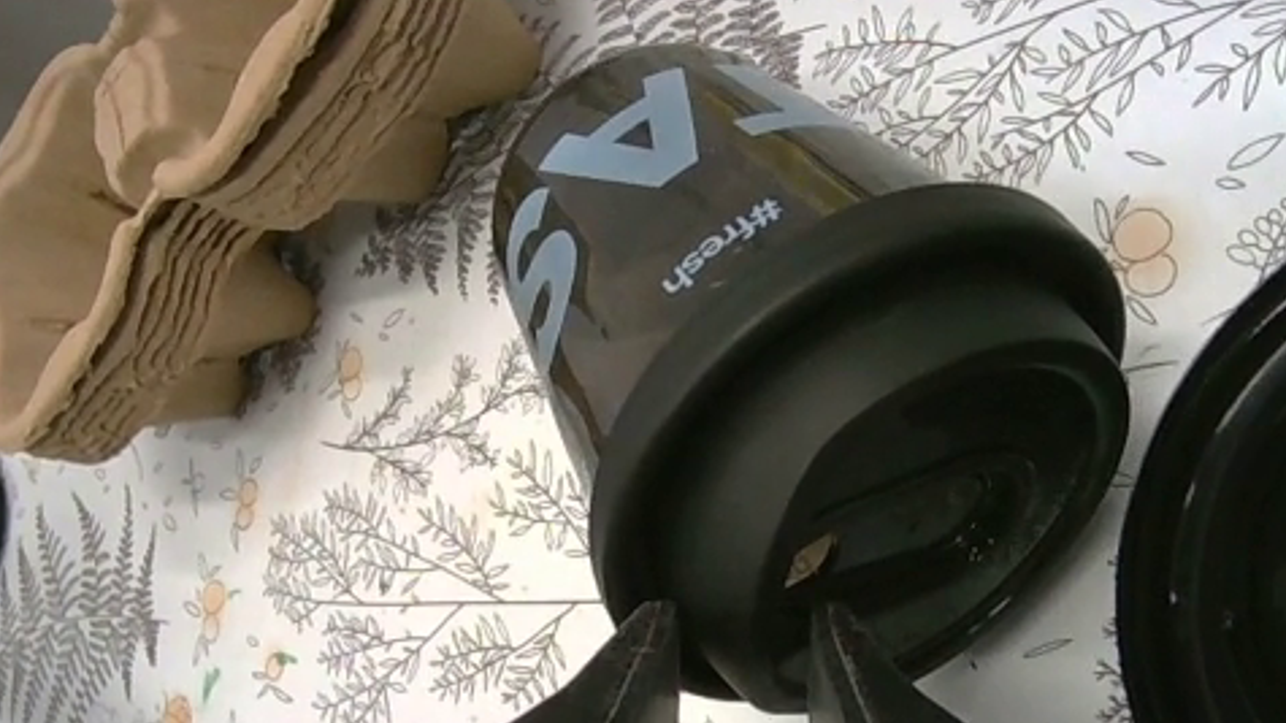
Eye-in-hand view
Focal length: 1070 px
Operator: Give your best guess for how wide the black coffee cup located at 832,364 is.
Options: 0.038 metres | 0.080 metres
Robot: 0.080 metres
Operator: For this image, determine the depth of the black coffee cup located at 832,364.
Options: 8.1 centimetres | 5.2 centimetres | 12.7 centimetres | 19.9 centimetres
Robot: 12.7 centimetres
